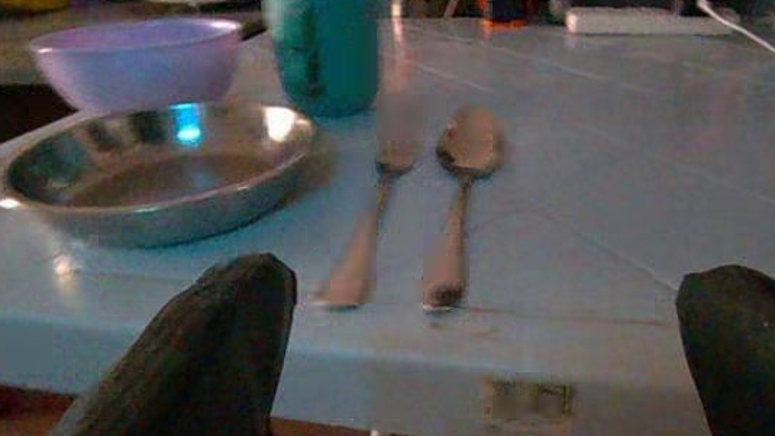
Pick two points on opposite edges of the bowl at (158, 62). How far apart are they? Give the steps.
Real size ≈ 12.8 cm
Endpoints: (44, 76), (237, 53)
Size in pixels = sqrt((237 - 44)^2 + (76 - 53)^2) = 194 px
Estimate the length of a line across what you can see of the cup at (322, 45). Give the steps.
Real size ≈ 7.0 cm
Endpoints: (274, 45), (377, 45)
Size in pixels = 377 - 274 = 103 px
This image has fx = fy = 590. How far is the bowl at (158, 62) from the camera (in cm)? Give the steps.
Depth = focal length * real size / size in pixels = 590 * 12.8 / 194 = 38.9 cm
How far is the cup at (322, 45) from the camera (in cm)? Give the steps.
Depth = focal length * real size / size in pixels = 590 * 7.0 / 103 = 40.1 cm
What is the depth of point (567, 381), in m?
0.196
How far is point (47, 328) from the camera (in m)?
0.232
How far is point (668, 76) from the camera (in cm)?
51.7
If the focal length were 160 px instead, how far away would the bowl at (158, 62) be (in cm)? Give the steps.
Depth = focal length * real size / size in pixels = 160 * 12.8 / 194 = 10.6 cm
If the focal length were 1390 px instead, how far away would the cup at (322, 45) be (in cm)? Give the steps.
Depth = focal length * real size / size in pixels = 1390 * 7.0 / 103 = 94.5 cm
